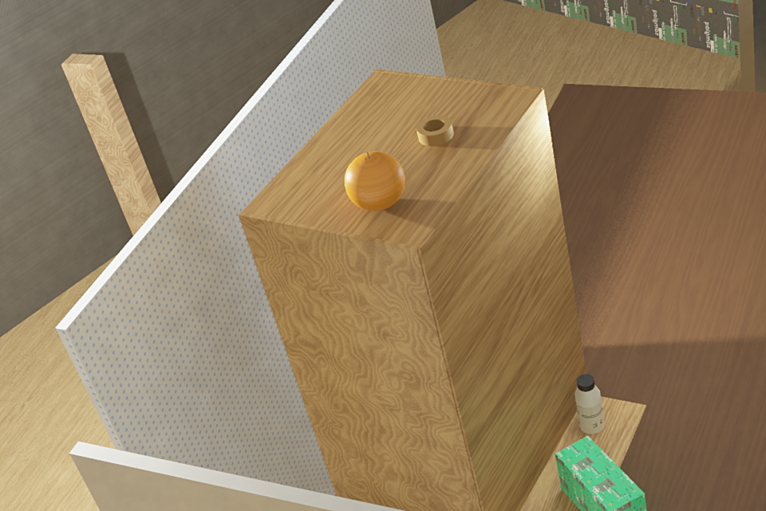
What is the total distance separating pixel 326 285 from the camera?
5.875 ft

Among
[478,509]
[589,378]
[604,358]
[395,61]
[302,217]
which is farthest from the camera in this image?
[395,61]

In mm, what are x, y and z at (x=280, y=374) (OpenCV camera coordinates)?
(-216, 252, 2638)

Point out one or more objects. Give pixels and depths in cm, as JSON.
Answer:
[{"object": "bottle", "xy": [589, 405], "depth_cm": 214.5}]

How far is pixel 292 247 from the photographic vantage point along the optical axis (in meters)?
1.774

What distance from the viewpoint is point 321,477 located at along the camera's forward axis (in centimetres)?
285.3

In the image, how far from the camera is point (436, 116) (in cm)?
185.1

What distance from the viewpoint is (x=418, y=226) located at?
66.18 inches

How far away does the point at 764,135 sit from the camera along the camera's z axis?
2761 millimetres

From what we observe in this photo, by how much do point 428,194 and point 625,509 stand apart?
2.021 feet

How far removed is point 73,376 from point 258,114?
1.817 meters

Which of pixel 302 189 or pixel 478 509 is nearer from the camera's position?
pixel 302 189

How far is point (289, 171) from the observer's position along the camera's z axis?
1.853 m

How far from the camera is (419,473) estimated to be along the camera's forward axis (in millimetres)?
1984

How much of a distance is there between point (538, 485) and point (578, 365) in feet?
0.747

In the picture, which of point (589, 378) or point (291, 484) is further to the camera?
point (291, 484)

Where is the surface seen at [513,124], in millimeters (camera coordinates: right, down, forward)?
(190, -190, 1824)

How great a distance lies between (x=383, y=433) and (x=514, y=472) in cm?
23.9
